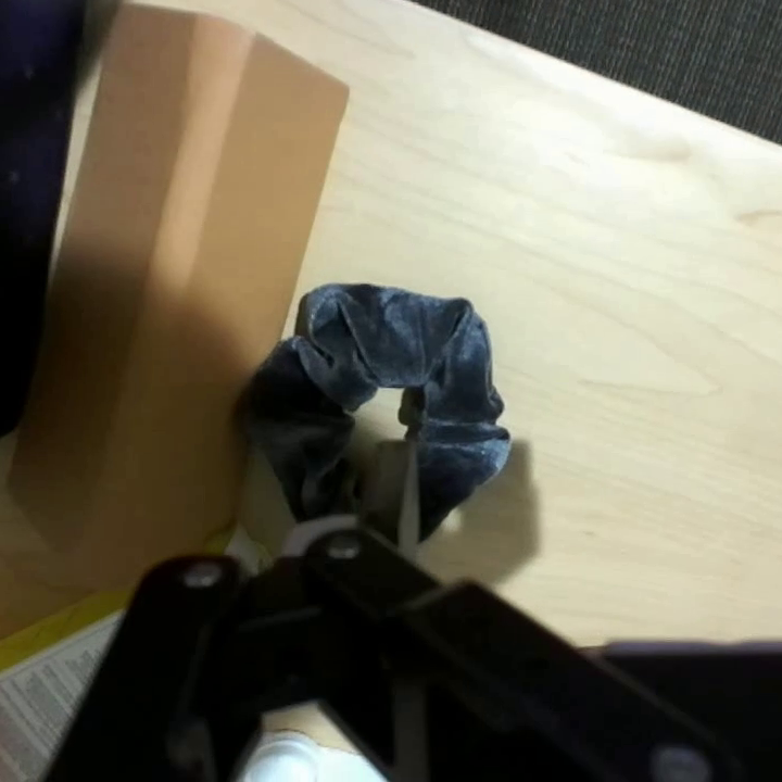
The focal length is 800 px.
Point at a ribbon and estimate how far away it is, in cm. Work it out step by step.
Position in the image: (394, 331)
Opposite edges: (245, 391), (501, 426)
Size in the image = sqrt((501 - 245)**2 + (426 - 391)**2) = 258 px
Actual size ~ 8.7 cm
Distance from the camera = focal length * actual size / size in the image = 800 * 8.7 / 258 = 27.0 cm
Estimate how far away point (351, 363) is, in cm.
26.0
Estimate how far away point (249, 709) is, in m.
0.114
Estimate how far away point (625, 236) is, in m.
0.285
